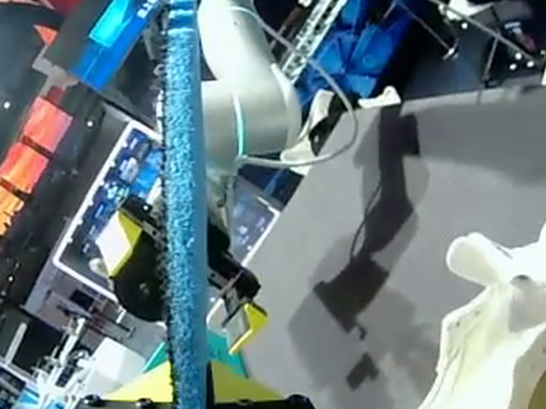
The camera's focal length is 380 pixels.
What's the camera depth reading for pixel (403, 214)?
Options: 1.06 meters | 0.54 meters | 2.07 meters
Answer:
0.54 meters
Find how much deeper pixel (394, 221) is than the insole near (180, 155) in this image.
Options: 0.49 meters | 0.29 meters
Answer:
0.49 meters
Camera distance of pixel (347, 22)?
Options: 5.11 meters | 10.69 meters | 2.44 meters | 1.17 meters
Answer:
2.44 meters
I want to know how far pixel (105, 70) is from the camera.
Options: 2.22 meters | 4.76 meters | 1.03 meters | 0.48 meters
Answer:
2.22 meters
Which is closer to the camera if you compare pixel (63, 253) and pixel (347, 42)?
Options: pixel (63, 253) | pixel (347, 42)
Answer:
pixel (347, 42)
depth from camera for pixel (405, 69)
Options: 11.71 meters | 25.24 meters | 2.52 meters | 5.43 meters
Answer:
2.52 meters
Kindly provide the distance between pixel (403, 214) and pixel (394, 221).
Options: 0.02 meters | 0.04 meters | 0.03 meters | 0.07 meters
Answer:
0.02 meters
